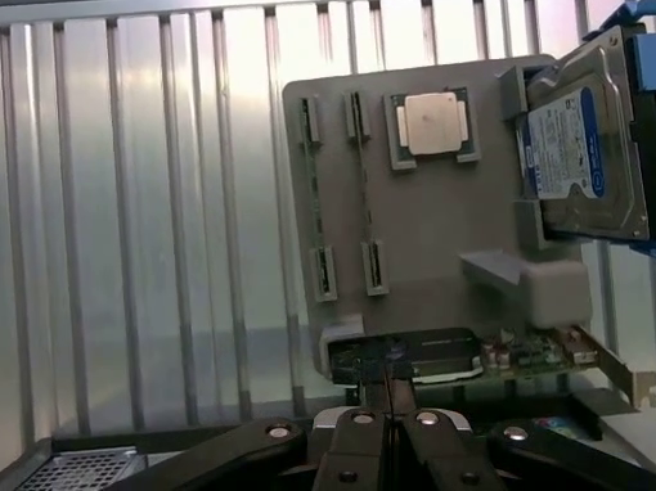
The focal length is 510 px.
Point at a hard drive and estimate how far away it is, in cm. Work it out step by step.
Position in the image: (598, 127)
Edge pixels: (594, 38), (609, 238)
Span in pixels = √((609 − 594)² + (238 − 38)²) = 201 px
Real span ≈ 10.2 cm
Distance from the camera = focal length × real span / span in pixels = 510 × 10.2 / 201 = 25.9 cm
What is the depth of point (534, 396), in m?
0.373
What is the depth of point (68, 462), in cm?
34.9
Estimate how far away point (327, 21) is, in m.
0.387
